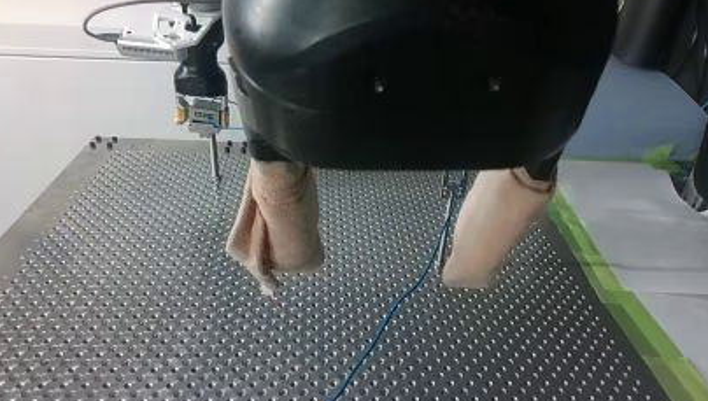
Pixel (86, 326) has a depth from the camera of 0.584m.
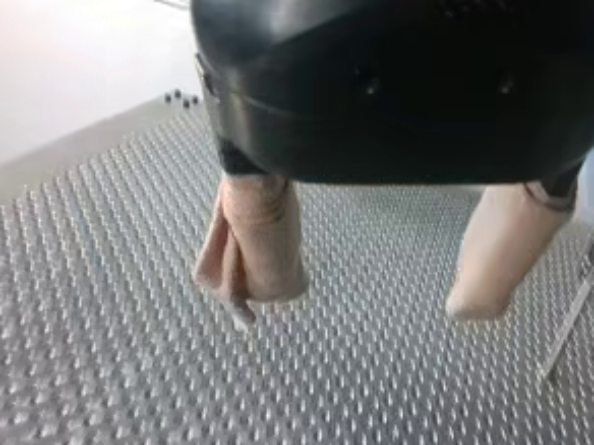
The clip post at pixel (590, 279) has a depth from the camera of 0.495m.
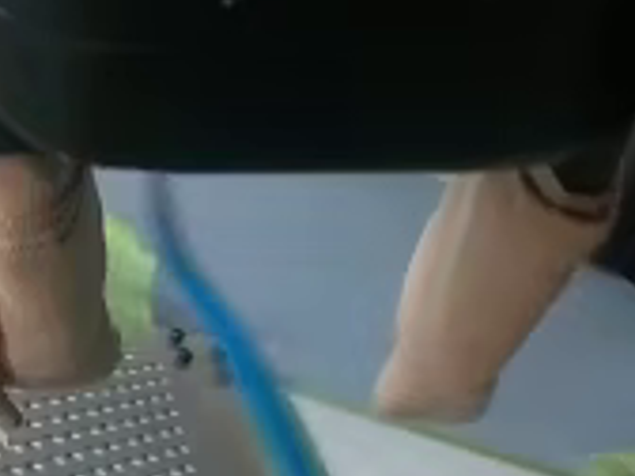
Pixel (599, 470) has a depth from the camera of 0.852m.
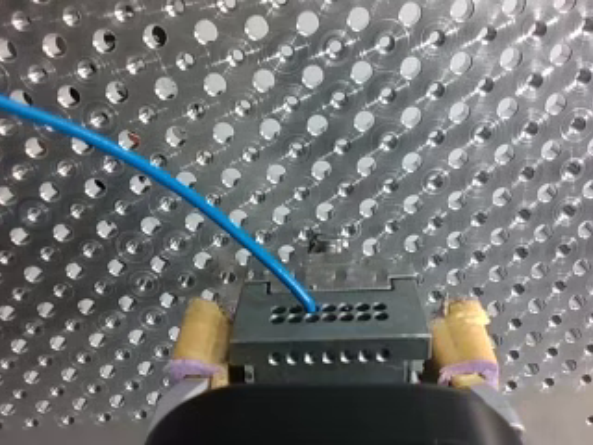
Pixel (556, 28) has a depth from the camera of 0.216m.
